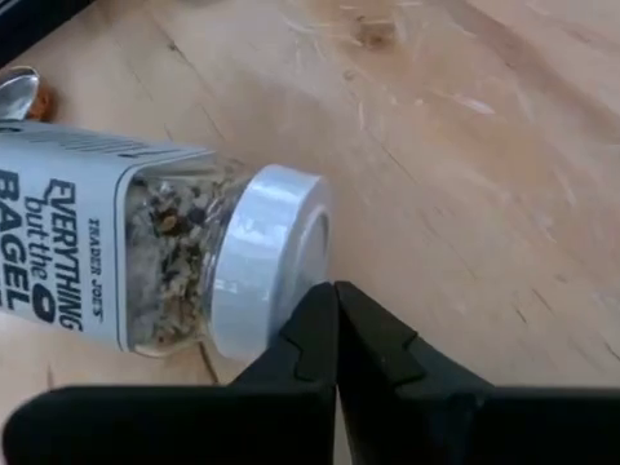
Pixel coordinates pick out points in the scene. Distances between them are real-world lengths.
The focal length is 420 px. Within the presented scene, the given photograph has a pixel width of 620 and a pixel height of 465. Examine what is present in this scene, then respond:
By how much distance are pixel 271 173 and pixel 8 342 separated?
0.407 feet

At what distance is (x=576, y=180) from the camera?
10.6 cm

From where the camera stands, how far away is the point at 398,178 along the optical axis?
123 millimetres

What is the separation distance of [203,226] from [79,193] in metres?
0.025

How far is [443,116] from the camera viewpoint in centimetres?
12.6

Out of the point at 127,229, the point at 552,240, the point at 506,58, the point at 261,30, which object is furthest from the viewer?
the point at 261,30

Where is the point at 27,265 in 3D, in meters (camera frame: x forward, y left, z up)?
(0.085, 0.059, -0.007)

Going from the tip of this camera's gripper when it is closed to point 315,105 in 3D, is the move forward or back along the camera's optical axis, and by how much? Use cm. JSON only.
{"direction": "forward", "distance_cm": 3.5}

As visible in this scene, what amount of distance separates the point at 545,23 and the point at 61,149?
138 mm

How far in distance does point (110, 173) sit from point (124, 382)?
73 millimetres

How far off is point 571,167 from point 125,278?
0.358 ft

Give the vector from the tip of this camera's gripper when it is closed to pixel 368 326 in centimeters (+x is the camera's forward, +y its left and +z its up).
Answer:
(-3.1, -0.4, 0.1)

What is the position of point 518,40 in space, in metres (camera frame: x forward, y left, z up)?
(0.129, -0.063, 0.058)

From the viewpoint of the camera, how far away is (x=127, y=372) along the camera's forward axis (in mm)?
123

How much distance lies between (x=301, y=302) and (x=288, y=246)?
0.013 meters

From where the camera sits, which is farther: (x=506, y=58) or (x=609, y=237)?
(x=506, y=58)

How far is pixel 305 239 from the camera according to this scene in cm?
9.1

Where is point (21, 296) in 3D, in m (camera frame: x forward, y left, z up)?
(0.088, 0.062, -0.014)

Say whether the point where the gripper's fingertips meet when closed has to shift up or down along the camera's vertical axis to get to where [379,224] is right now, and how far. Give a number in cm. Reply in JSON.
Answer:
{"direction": "up", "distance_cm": 2.0}

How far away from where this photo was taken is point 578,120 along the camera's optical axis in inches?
4.42

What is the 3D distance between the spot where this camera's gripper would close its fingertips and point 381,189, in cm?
3.6

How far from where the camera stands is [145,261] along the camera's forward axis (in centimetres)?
8.3

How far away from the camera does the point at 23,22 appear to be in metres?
0.229

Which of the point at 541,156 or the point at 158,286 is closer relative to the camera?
the point at 158,286

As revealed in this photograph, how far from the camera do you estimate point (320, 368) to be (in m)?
0.063

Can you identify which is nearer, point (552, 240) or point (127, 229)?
point (127, 229)

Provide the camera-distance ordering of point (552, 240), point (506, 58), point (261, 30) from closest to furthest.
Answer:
1. point (552, 240)
2. point (506, 58)
3. point (261, 30)
